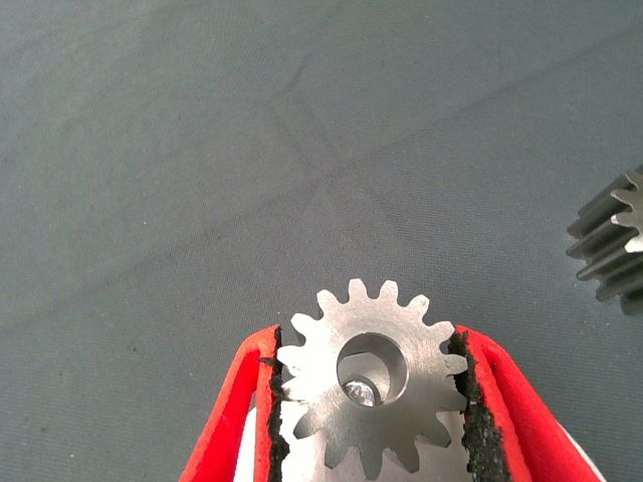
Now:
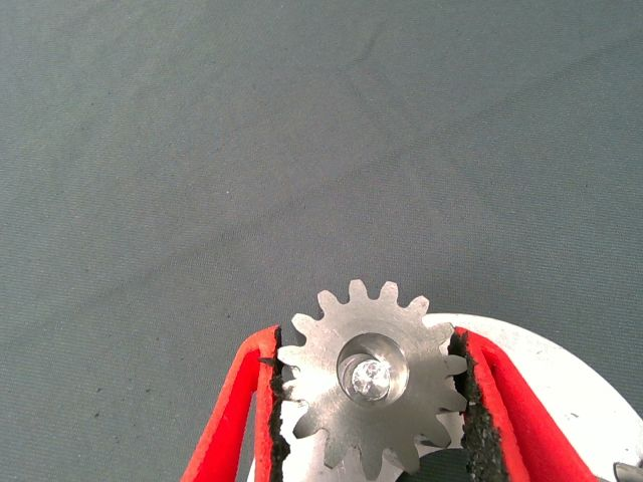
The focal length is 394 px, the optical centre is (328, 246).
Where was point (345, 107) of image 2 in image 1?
[266, 137]
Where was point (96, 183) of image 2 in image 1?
[14, 214]
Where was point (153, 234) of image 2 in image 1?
[66, 266]
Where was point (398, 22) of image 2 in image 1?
[325, 54]
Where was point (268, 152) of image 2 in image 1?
[188, 182]
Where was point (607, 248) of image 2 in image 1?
[519, 275]
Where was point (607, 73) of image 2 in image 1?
[524, 102]
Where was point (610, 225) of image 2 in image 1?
[522, 252]
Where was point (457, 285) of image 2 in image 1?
hidden
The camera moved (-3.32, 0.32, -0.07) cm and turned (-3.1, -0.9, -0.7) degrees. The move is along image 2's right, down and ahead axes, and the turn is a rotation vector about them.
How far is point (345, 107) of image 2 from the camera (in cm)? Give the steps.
Same point in image 1: (266, 137)
Lens distortion: small
With the camera's turn undone = (266, 137) rotated by (3.1, 0.9, 0.7) degrees = (273, 113)
Shift in x = 273 - 345 = -72 px
Pixels from centre = 273 - 328 = -55 px
Depth = (focal length × move right - pixels from centre × move ahead) / shift = (394 × (-3.32) - (-55) × (-0.07)) / (-72) = (-1308.08 - 3.85) / (-72) = -1311.93 / (-72) = 18.2 cm
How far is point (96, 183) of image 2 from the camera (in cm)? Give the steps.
Same point in image 1: (14, 214)
Lens distortion: small
With the camera's turn undone = (14, 214) rotated by (3.1, 0.9, 0.7) degrees = (23, 189)
Shift in x = 23 - 96 = -73 px
Pixels from centre = 23 - 328 = -305 px
Depth = (focal length × move right - pixels from centre × move ahead) / shift = (394 × (-3.32) - (-305) × (-0.07)) / (-73) = (-1308.08 - 21.35) / (-73) = -1329.43 / (-73) = 18.2 cm
